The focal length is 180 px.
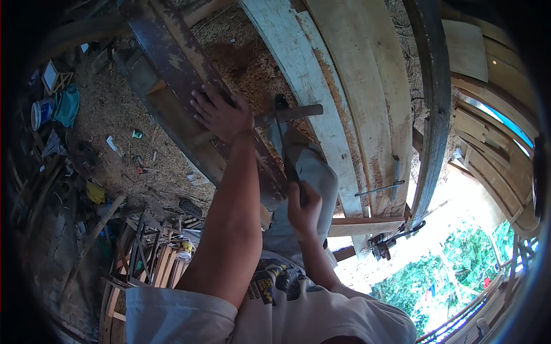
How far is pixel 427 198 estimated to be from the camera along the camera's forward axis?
82.3 cm

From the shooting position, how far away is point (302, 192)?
0.366 m

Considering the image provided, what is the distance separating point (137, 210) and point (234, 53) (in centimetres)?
196.8

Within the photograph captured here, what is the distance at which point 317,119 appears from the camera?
1.590 feet

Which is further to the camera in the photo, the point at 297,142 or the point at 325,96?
the point at 297,142

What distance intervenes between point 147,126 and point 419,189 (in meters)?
1.815

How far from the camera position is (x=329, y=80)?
40.9 cm

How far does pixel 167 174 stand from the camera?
1.278 meters

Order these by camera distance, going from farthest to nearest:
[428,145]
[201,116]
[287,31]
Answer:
[428,145]
[201,116]
[287,31]

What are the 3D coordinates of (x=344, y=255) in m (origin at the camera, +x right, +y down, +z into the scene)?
(0.553, 0.650, 1.286)

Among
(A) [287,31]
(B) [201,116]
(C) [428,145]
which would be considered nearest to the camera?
(A) [287,31]

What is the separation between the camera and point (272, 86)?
2.673 ft

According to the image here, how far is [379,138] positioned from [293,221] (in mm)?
431

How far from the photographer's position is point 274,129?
86.0 cm

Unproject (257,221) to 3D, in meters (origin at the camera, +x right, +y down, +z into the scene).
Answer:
(-0.032, 0.067, 0.263)

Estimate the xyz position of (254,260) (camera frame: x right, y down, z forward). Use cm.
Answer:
(-3.2, 11.3, 22.0)

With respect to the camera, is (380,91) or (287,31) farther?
(380,91)

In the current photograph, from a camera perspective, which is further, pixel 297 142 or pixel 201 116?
pixel 297 142

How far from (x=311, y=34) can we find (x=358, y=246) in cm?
126.0

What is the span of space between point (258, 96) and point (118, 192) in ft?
6.060

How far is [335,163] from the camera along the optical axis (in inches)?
23.40

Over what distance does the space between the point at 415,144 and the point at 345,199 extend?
495mm

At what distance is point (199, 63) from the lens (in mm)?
332
